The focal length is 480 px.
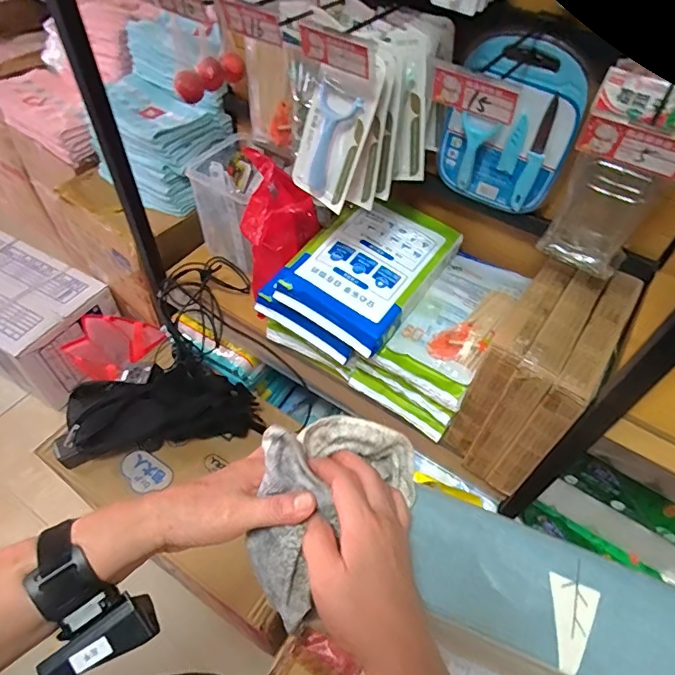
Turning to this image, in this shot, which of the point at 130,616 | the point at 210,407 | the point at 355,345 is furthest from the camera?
the point at 210,407

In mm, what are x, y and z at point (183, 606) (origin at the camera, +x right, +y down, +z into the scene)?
(-364, 635, 1131)

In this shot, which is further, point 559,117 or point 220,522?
point 559,117

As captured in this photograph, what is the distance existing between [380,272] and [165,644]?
3.272 ft

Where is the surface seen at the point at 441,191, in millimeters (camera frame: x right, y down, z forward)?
(189, -268, 877)

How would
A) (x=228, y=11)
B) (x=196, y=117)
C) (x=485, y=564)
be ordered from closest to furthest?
1. (x=485, y=564)
2. (x=228, y=11)
3. (x=196, y=117)

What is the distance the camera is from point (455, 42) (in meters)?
0.664

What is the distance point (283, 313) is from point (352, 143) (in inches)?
13.78

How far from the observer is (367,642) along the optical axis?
27.5cm

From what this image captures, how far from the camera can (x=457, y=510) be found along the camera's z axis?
39.6cm

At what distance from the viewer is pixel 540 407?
0.652 metres

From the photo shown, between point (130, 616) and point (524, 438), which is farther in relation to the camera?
point (524, 438)

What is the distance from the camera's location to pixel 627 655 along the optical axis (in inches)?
13.42

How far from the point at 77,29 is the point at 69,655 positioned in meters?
0.800

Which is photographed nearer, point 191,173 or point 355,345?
point 355,345

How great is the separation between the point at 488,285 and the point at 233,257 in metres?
0.580

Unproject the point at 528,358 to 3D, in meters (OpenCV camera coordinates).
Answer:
(0.251, 0.028, 0.630)

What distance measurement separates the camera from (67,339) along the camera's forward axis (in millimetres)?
1441

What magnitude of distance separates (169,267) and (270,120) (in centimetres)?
43.6

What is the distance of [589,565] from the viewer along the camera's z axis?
0.377m

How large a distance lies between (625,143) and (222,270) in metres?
0.852

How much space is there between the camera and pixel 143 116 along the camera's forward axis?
116.7 centimetres

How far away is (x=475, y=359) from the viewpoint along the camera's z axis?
785 mm
